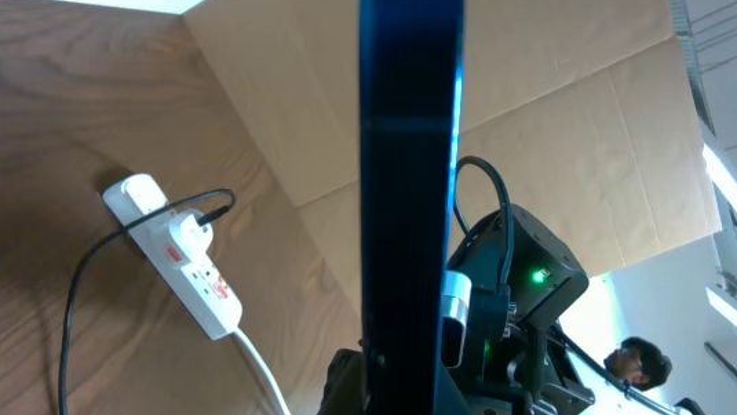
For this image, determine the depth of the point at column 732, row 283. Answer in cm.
It's about 361.4 cm away.
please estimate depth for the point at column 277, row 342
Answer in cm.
The point at column 277, row 342 sits about 67.0 cm away.
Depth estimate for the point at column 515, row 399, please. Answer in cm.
About 21.4 cm.
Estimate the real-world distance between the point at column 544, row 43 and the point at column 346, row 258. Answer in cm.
The distance is about 59.1 cm.
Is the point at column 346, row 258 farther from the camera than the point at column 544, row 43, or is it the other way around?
The point at column 346, row 258 lies farther out.
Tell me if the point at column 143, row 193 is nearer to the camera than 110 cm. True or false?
True.
